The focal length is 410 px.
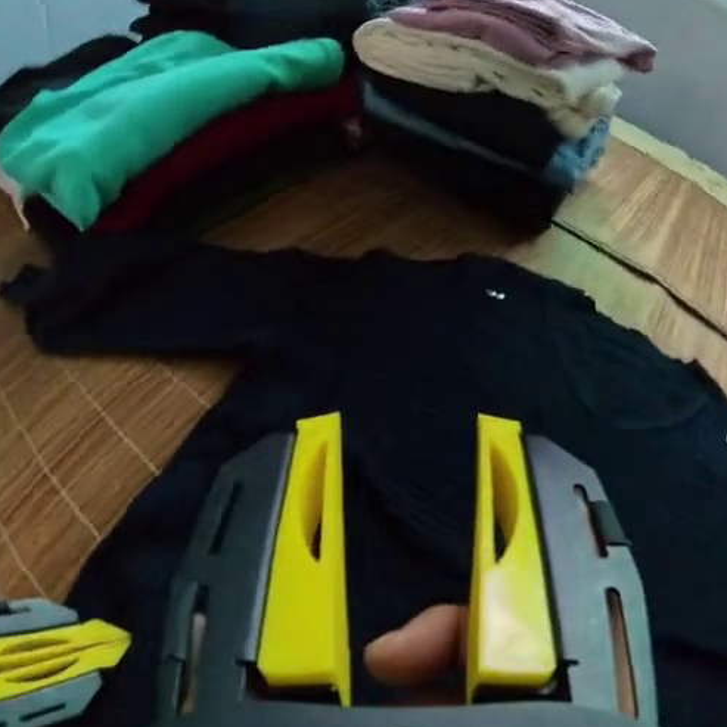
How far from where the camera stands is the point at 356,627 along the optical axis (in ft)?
0.669

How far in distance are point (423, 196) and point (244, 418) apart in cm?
36.4

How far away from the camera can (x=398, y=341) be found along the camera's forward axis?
33.5 cm

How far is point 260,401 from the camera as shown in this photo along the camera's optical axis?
29.5 centimetres

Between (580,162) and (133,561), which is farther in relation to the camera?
(580,162)

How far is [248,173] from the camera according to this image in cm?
45.2

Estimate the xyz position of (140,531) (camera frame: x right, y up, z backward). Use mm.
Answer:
(-146, -100, -230)

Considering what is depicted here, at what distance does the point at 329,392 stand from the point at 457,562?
0.148 meters

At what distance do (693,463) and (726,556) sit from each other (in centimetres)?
8.6

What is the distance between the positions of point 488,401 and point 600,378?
0.120 metres

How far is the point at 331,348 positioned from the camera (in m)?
0.326

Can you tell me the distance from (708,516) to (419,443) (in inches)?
9.77

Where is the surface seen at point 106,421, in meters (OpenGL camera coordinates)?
(-0.209, -0.038, -0.300)

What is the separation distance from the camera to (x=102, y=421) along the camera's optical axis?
0.300 metres

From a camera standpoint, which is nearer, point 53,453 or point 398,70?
point 53,453

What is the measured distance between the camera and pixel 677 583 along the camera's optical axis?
20.7 centimetres

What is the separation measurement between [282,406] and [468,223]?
12.67 inches

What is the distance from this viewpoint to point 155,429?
29.6 centimetres

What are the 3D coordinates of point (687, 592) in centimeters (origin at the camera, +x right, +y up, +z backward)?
(23.0, -15.4, -20.2)

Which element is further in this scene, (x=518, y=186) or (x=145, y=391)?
(x=518, y=186)

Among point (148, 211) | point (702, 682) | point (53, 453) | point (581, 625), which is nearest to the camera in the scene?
point (581, 625)

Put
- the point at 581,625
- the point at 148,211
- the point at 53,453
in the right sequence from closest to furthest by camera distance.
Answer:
the point at 581,625 → the point at 53,453 → the point at 148,211

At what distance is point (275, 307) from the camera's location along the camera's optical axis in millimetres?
354
